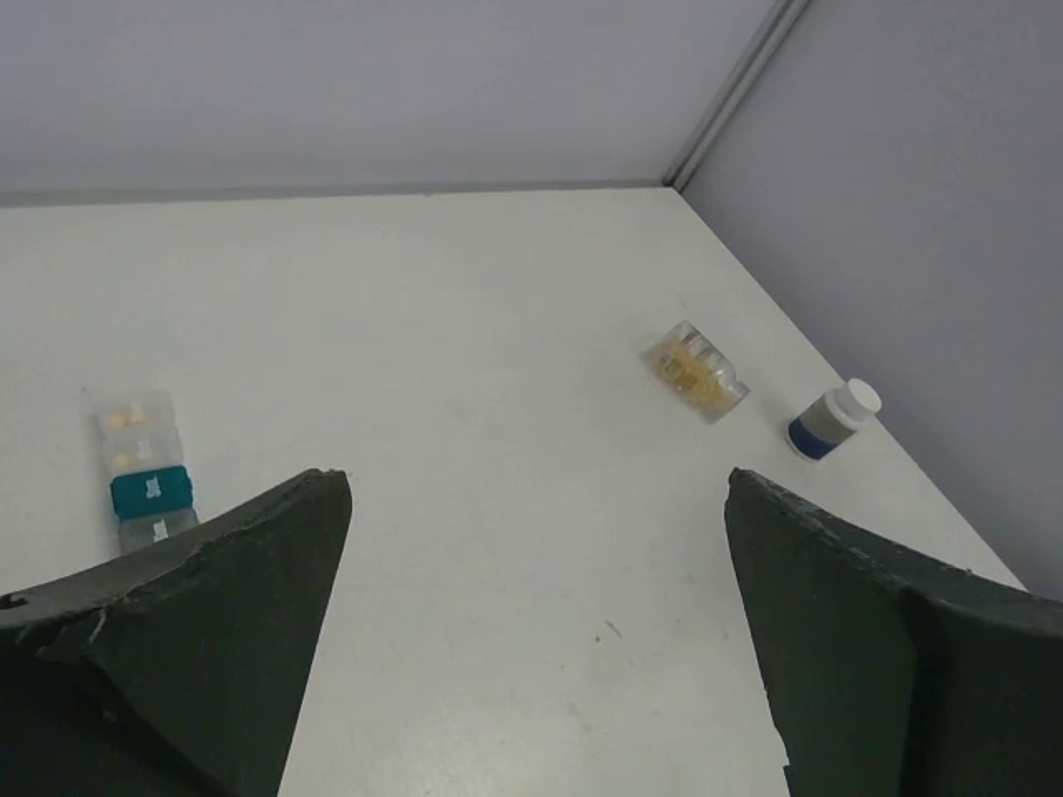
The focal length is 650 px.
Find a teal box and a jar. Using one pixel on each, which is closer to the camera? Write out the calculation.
Teal box: pixel (151, 492), depth: about 37.4 cm
Jar: pixel (698, 371), depth: about 62.7 cm
Comparison: 37.4 < 62.7
Closer to the camera: teal box
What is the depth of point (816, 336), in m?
0.854
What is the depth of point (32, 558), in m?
0.350
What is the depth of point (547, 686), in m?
0.419
